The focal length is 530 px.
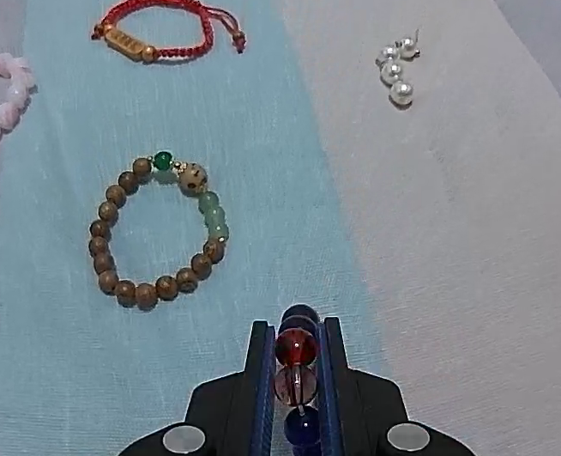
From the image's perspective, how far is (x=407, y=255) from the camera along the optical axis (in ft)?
0.68

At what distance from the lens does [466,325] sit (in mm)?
192

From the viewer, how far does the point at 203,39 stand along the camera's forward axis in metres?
0.26

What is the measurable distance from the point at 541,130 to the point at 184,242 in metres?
0.19

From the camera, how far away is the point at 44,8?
28.2 centimetres

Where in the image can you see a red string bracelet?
(165, 33)

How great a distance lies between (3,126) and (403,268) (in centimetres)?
19.0

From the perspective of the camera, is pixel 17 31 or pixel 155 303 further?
pixel 17 31

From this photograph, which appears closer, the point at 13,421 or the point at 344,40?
the point at 13,421

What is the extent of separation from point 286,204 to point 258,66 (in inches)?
3.21

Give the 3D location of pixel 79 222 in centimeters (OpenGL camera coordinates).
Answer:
(-8.2, 0.2, -20.3)

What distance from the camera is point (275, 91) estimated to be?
0.803 ft

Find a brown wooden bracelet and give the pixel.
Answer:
[160, 242]

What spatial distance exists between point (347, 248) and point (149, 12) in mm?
180

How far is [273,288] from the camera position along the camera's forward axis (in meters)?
0.20

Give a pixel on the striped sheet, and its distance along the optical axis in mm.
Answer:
(469, 184), 226 mm

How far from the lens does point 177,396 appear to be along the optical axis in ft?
0.57

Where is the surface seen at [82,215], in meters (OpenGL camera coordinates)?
(-0.081, 0.005, -0.205)

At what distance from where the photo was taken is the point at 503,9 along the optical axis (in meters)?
0.31

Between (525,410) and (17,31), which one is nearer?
(525,410)
